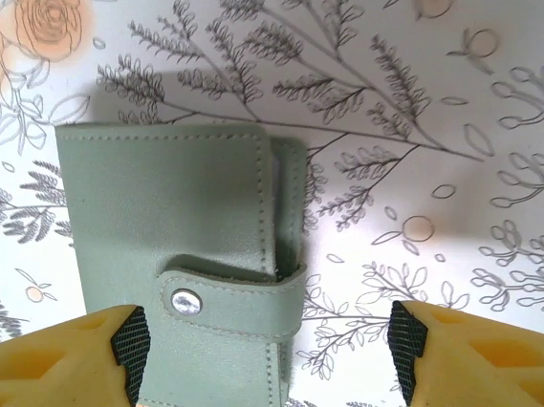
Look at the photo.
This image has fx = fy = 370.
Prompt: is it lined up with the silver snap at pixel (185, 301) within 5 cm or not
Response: yes

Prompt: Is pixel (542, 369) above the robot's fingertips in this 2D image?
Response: No.

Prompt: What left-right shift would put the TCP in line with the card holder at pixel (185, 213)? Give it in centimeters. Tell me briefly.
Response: Something like 2.4 cm left.

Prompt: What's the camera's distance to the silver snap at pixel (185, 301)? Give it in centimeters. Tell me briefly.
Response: 11.5 cm from the camera.

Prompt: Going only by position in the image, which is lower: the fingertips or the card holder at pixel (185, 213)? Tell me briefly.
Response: The fingertips are lower in the image.

